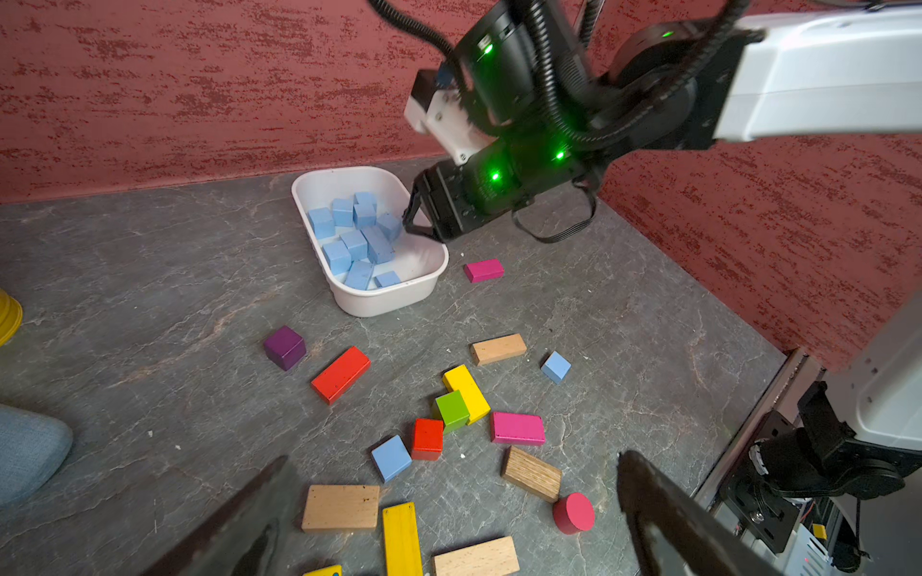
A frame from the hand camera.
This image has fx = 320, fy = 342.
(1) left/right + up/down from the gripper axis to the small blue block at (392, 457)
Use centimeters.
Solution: left by 6.4cm, down by 19.8cm
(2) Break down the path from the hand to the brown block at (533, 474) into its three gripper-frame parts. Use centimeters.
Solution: right by 8.0cm, down by 23.3cm, forward by 15.8cm
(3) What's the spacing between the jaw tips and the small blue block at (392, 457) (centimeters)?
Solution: around 25.8cm
